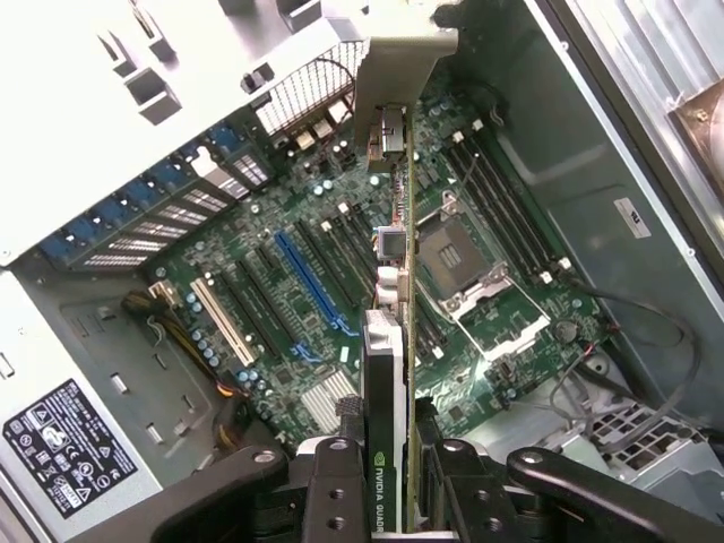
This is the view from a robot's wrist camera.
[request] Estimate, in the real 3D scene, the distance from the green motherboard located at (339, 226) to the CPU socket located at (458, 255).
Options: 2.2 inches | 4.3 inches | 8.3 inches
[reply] 4.3 inches
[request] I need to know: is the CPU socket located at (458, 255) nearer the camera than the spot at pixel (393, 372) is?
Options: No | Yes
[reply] No
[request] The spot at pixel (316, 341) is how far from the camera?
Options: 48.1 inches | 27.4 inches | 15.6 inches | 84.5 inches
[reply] 15.6 inches
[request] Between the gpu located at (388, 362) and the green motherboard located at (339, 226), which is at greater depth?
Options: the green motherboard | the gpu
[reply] the green motherboard
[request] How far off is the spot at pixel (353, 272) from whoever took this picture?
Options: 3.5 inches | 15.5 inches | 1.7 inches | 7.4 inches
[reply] 15.5 inches
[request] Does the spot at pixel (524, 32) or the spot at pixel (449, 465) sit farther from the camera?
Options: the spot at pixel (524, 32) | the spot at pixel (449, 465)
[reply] the spot at pixel (524, 32)
